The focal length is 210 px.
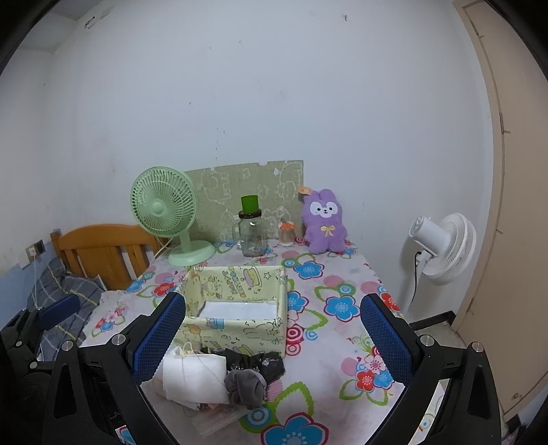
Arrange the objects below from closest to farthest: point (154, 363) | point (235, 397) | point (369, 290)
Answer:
1. point (154, 363)
2. point (235, 397)
3. point (369, 290)

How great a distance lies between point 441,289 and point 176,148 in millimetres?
1498

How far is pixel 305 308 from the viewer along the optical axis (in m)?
0.425

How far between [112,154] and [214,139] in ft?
1.610

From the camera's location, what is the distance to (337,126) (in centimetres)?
64.5

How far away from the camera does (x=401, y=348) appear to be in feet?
0.211

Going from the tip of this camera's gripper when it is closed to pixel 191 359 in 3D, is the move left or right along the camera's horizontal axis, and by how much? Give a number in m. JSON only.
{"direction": "left", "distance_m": 0.108}

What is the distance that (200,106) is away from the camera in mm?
623

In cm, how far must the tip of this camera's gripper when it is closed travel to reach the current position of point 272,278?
29.0

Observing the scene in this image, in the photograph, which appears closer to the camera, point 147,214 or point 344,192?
point 147,214

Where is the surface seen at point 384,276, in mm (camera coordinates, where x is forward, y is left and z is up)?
(861, -515, -194)

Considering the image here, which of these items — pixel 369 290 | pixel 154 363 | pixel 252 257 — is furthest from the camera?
pixel 252 257

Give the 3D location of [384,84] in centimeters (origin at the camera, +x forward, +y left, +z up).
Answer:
(56.3, -42.7, 57.2)

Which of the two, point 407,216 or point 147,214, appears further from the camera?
point 407,216

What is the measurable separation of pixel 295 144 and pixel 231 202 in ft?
1.005

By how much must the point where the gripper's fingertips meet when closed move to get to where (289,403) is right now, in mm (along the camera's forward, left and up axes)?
(99, -24, -204)

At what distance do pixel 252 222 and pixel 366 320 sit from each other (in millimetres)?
553

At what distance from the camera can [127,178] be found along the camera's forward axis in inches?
28.04

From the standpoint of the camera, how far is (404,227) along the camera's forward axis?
77.3 centimetres

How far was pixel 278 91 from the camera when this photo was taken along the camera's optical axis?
0.604 metres

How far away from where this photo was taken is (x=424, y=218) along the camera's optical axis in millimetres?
607

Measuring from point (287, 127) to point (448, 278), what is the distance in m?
0.782

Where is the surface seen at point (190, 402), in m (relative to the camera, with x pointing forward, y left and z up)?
(0.215, 0.118, -0.242)

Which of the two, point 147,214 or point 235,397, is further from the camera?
point 147,214

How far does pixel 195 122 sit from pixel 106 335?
0.720 meters

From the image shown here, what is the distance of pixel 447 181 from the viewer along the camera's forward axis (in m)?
0.688

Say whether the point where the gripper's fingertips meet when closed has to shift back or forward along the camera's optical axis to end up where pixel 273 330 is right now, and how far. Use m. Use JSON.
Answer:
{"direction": "forward", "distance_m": 0.147}
